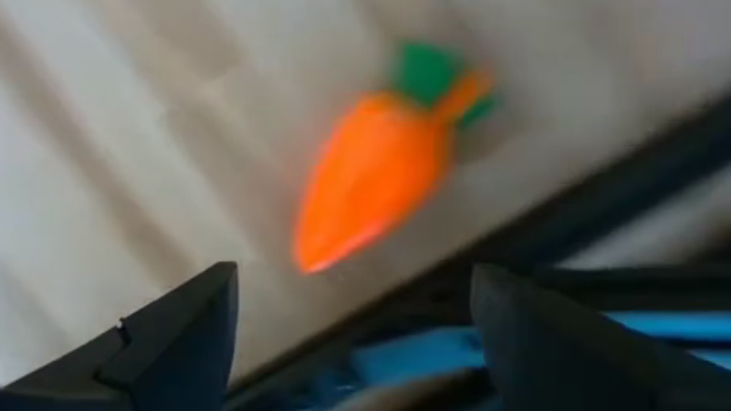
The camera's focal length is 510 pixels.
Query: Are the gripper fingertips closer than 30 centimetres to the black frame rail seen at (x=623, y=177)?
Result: yes
